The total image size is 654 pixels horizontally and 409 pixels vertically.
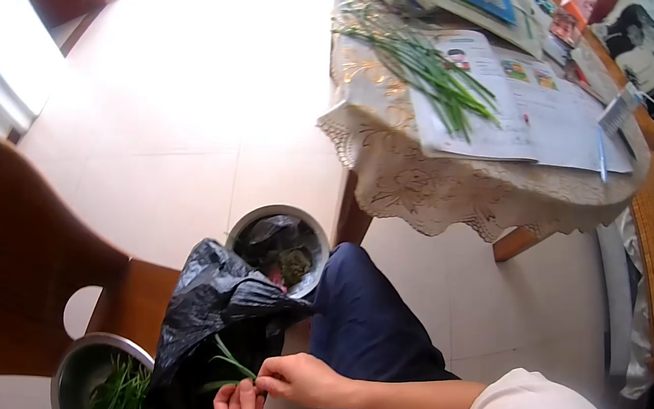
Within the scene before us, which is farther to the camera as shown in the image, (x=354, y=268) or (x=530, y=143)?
(x=354, y=268)

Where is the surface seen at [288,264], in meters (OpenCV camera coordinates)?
(-0.118, 0.184, 0.948)

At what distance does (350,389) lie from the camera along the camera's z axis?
1.001 ft

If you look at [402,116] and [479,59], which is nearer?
[402,116]

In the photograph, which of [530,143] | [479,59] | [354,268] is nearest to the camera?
[530,143]

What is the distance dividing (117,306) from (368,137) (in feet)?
2.058

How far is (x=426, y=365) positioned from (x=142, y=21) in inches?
97.81

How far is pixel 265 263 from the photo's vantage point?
1.001 m

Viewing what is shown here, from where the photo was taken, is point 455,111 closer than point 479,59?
Yes

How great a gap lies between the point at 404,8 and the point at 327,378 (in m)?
0.583

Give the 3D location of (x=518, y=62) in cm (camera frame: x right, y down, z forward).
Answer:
(36.7, -25.8, 46.1)

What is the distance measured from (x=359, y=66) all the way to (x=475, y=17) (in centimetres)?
27.9

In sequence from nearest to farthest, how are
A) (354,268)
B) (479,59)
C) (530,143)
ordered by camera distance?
1. (530,143)
2. (479,59)
3. (354,268)

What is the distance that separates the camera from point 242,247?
32.82 inches

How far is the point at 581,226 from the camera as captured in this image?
1.340ft

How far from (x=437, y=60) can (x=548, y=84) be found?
0.805 feet

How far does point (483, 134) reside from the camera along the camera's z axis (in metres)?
0.373

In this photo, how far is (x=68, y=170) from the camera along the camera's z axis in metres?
1.282

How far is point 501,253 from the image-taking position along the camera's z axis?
3.286 ft

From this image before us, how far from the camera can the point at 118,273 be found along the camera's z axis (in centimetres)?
58.3

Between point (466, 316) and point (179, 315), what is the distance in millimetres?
916

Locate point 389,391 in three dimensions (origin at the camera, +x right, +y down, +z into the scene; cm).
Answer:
(7.6, 20.8, 30.1)

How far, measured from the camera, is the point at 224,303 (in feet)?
1.367
